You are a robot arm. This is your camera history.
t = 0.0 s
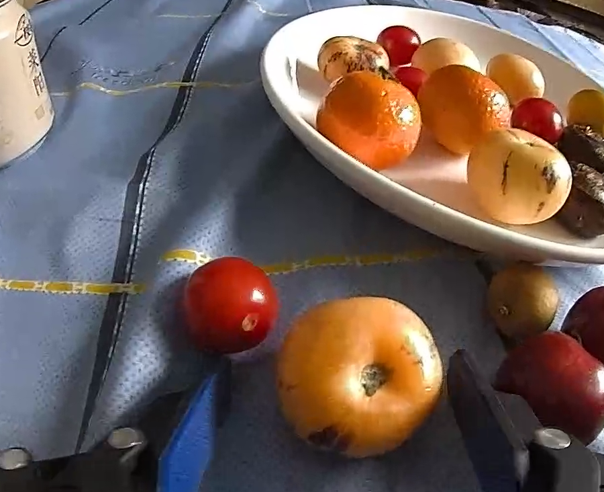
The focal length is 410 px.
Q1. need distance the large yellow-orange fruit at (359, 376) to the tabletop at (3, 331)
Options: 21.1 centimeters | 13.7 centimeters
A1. 13.7 centimeters

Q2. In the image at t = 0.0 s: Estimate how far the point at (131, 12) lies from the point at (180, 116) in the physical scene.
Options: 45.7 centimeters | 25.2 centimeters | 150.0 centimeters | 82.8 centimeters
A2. 25.2 centimeters

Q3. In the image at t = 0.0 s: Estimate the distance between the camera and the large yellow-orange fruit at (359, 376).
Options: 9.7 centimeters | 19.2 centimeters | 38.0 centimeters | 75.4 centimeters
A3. 9.7 centimeters

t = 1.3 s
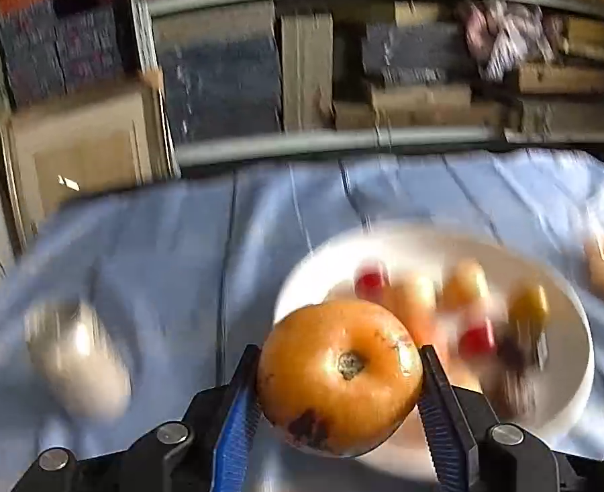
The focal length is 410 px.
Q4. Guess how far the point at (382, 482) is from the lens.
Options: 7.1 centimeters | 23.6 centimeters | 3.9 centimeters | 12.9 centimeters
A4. 23.6 centimeters

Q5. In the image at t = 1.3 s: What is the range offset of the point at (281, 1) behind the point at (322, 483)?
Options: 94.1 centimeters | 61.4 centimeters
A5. 94.1 centimeters

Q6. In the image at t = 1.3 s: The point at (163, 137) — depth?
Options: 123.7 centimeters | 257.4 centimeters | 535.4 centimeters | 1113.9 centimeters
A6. 123.7 centimeters

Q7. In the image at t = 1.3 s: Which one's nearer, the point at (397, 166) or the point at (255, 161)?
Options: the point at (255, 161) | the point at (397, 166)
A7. the point at (397, 166)

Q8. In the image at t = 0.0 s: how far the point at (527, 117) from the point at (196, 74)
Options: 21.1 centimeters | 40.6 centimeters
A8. 21.1 centimeters

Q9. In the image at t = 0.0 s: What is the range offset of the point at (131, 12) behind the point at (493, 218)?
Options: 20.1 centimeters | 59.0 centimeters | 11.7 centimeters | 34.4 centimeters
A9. 20.1 centimeters

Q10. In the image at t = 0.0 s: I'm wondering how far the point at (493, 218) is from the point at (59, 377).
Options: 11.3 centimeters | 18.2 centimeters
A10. 18.2 centimeters

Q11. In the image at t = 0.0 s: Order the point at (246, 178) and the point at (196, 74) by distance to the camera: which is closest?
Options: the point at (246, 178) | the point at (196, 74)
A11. the point at (246, 178)

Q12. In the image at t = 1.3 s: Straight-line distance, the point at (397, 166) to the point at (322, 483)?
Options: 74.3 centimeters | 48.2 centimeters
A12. 48.2 centimeters

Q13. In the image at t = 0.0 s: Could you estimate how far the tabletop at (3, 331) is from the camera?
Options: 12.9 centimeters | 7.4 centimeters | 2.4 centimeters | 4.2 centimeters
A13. 12.9 centimeters

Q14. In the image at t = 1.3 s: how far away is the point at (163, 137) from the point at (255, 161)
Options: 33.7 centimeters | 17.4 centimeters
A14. 33.7 centimeters

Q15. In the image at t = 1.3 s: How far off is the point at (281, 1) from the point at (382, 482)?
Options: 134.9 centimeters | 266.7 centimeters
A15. 134.9 centimeters

